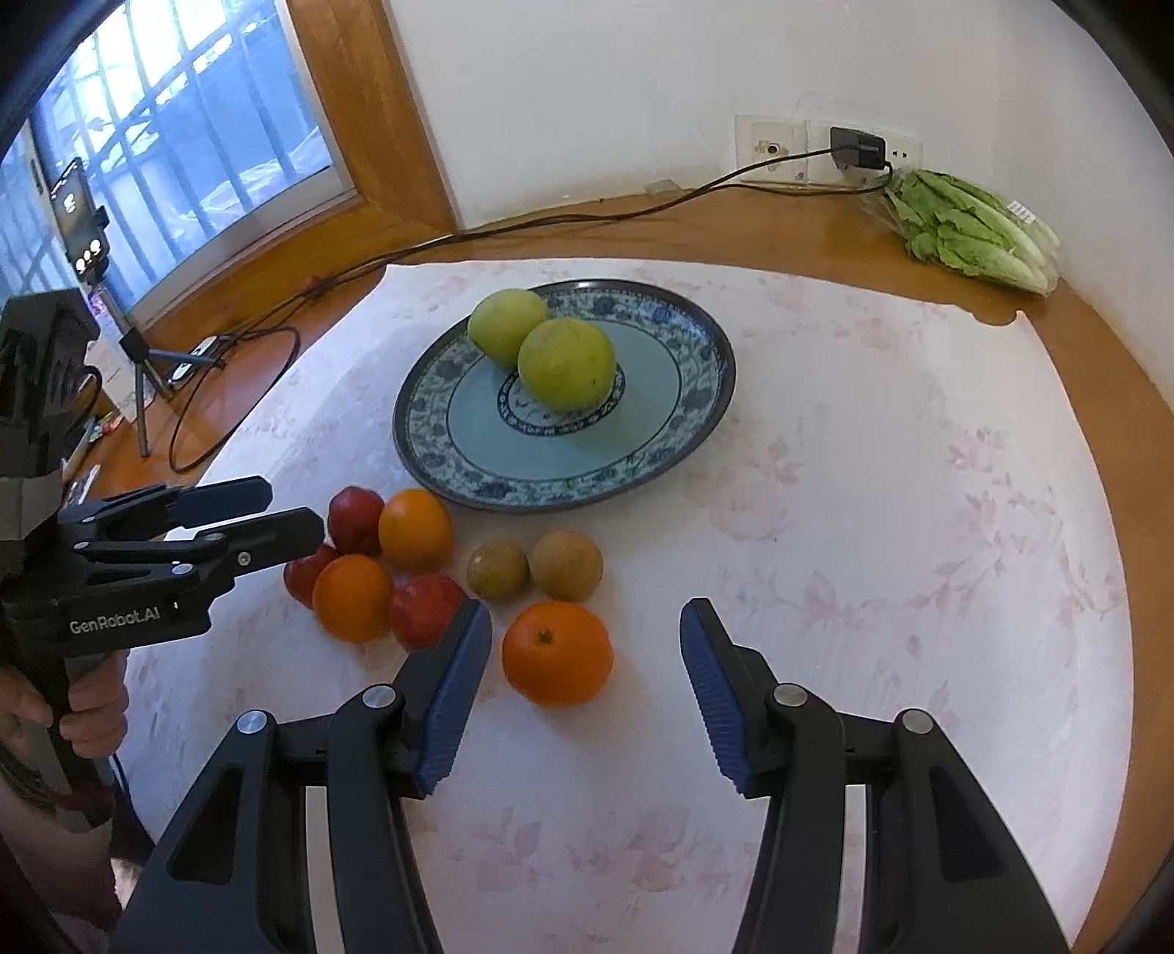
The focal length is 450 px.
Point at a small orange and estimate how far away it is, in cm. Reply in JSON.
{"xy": [556, 650], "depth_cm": 13.1}
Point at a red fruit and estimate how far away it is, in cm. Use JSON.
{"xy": [425, 604], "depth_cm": 14.8}
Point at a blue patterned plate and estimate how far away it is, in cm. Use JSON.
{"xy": [475, 439], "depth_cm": 22.1}
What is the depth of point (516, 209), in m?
0.443
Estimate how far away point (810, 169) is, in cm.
38.8
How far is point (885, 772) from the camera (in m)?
0.061
